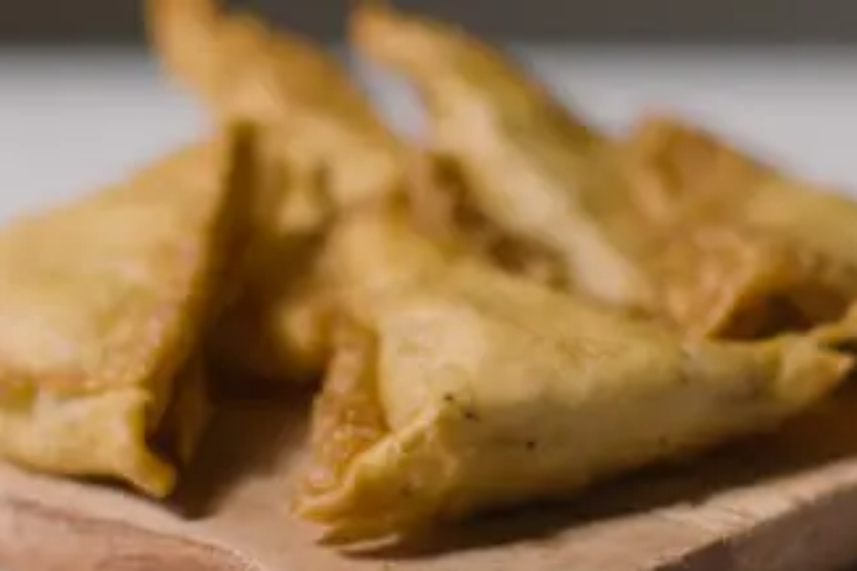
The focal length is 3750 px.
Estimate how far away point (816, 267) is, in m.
0.679
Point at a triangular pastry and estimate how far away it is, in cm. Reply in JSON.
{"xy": [511, 388], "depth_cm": 61.9}
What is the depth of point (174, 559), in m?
0.631
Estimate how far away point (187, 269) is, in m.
0.663
